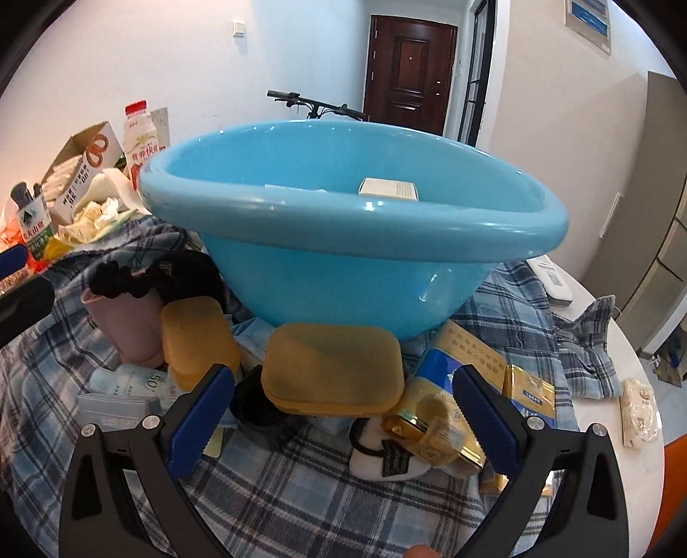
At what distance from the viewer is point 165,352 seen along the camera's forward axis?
12.0cm

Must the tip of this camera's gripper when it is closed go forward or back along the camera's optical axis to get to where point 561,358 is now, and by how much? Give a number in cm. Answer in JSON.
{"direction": "forward", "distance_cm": 3.3}

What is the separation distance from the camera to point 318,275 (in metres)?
0.097

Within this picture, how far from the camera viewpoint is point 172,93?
0.617 m

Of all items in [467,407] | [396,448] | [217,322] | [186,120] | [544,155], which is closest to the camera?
[467,407]

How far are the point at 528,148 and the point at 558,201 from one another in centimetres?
131.1

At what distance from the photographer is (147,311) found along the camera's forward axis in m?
0.137

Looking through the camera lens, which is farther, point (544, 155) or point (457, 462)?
point (544, 155)

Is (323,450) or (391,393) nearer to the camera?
(391,393)

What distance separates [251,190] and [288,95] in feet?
4.102

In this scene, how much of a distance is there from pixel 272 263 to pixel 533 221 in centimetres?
9.8

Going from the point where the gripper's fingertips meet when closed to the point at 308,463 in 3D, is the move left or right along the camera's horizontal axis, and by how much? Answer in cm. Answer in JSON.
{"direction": "left", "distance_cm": 2.1}

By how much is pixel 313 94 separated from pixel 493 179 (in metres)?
2.108

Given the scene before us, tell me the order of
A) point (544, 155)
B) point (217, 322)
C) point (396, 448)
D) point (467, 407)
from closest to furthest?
point (467, 407)
point (396, 448)
point (217, 322)
point (544, 155)

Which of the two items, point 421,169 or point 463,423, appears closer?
point 463,423

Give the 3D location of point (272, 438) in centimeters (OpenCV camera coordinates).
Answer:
(-3.3, 6.9, 10.6)

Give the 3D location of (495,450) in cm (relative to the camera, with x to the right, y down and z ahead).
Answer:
(4.9, 5.2, 6.3)

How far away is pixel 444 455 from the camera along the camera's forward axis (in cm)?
9.2

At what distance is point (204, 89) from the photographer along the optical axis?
0.750 meters

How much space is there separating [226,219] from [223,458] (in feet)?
0.435

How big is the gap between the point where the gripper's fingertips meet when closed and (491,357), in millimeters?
91

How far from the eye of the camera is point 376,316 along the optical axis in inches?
4.75

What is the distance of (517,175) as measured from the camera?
0.171 m

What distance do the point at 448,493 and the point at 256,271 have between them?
0.509ft

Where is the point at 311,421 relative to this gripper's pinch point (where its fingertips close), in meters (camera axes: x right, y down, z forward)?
(-0.019, 0.038, 0.006)

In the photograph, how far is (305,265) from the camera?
94 mm

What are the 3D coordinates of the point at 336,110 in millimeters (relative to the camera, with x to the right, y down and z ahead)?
(-34, -838, 1030)
